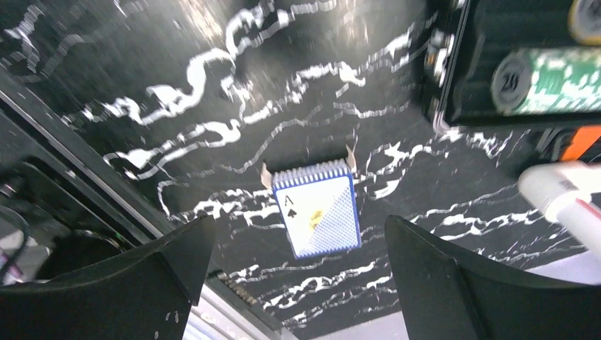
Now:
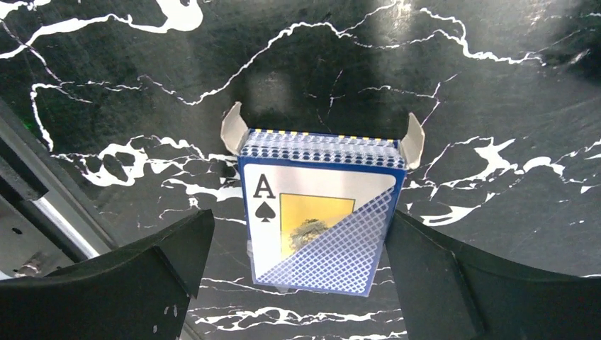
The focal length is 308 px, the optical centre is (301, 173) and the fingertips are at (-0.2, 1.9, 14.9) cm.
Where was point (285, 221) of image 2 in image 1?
[303, 215]
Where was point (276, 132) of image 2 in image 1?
[285, 171]
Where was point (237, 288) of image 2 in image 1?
[285, 271]
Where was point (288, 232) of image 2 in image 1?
[306, 220]
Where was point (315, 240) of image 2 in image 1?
[321, 220]
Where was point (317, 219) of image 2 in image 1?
[319, 210]
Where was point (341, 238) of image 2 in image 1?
[334, 215]
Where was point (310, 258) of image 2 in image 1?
[321, 233]
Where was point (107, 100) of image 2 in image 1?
[197, 181]
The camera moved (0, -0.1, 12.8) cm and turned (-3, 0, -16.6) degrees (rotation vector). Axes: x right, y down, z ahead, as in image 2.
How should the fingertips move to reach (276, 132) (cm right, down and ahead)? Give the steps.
In image 1: (285, 171)
Lens distortion: small
Corrected for the turn = (285, 171) rotated by (3, 0, 16.6) degrees = (289, 151)
Disparity in y = 151 − 132 = 19 px
Pixels from centre = 151 − 173 = -22 px
Depth = (focal length × move down − pixels from centre × move ahead) / disparity = (308 × (-0.1) − (-22) × 12.8) / 19 = (-30.8 − (-281.6)) / 19 = 250.8 / 19 = 13.2 cm
Right of the camera = (x − centre x) × depth / focal length = (276 − 301) × 13.2 / 308 = -1.1 cm
Down from the camera = (y − centre y) × depth / focal length = (132 − 173) × 13.2 / 308 = -1.8 cm
Offset = (right, down, depth) − fingertips = (-1.1, -1.8, 13.2) − (-0.2, 1.9, 14.9) = (-0.9, -3.7, -1.7) cm
Would the fingertips close on that exact spot? no
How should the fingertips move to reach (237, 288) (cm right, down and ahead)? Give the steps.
In image 1: (285, 271)
Lens distortion: small
Corrected for the turn = (285, 271) rotated by (3, 0, 16.6) degrees = (261, 245)
Disparity in y = 245 − 288 = -43 px
Pixels from centre = 245 − 173 = 72 px
Depth = (focal length × move down − pixels from centre × move ahead) / disparity = (308 × (-0.1) − 72 × 12.8) / (-43) = (-30.8 − 921.6) / (-43) = -952.4 / (-43) = 22.1 cm
Right of the camera = (x − centre x) × depth / focal length = (237 − 301) × 22.1 / 308 = -4.6 cm
Down from the camera = (y − centre y) × depth / focal length = (288 − 173) × 22.1 / 308 = 8.3 cm
Offset = (right, down, depth) − fingertips = (-4.6, 8.3, 22.1) − (-0.2, 1.9, 14.9) = (-4.4, 6.4, 7.2) cm
Would the fingertips close on that exact spot? no
